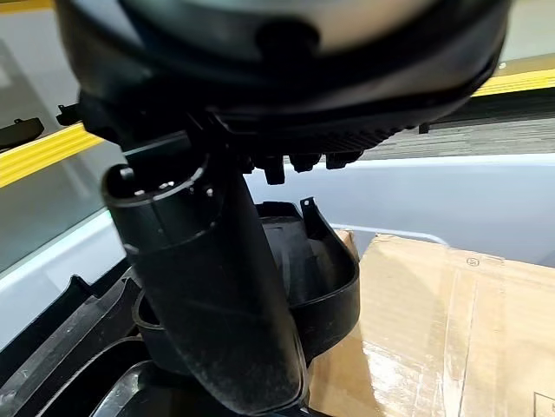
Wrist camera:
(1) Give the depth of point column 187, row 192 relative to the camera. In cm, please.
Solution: Seen from the camera, point column 187, row 192 lies at a depth of 5 centimeters.
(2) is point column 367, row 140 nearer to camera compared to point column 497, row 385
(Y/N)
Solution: Y.
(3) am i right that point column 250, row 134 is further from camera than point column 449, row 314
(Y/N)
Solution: N.
